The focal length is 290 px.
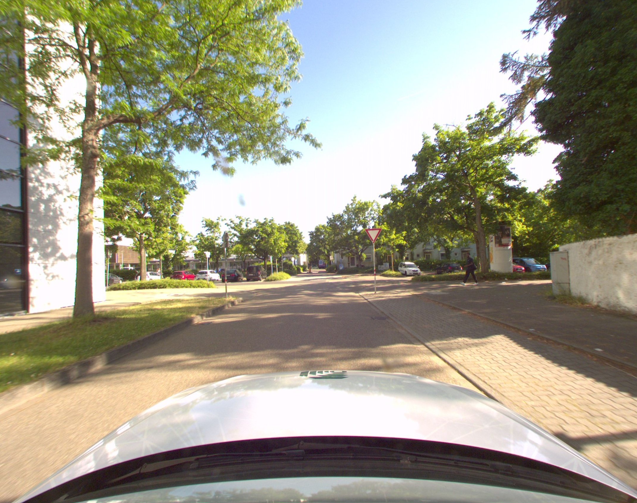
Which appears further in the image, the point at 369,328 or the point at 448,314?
the point at 448,314

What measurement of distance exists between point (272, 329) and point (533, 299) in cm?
785

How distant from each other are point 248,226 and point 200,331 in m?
36.6

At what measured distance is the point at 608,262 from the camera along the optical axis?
673 centimetres

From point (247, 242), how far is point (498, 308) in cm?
3308

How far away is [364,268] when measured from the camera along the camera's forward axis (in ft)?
140

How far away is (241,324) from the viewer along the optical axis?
773 centimetres

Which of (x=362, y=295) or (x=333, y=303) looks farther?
(x=362, y=295)

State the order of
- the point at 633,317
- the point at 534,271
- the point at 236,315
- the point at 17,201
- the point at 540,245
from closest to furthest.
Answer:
the point at 633,317, the point at 236,315, the point at 17,201, the point at 534,271, the point at 540,245

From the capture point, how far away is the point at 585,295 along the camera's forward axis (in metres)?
7.69

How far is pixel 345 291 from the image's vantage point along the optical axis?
53.1 feet

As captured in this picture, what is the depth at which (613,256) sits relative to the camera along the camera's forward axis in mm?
6589

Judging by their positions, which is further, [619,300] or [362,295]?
[362,295]

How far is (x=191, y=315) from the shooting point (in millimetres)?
8588

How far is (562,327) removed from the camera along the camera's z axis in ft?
17.9

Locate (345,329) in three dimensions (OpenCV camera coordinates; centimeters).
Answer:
(63, 181, 665)

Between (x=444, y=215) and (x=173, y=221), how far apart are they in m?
22.2

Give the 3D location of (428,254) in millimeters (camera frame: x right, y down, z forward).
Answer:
(19850, 634, 51793)

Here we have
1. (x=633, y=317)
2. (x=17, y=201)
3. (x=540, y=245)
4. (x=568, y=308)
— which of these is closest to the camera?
(x=633, y=317)

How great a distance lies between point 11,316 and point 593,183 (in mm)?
18572

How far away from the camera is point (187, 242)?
47.1 metres

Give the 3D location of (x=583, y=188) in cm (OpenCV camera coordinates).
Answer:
(709, -166, 775)

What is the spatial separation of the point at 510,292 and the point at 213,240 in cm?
3927
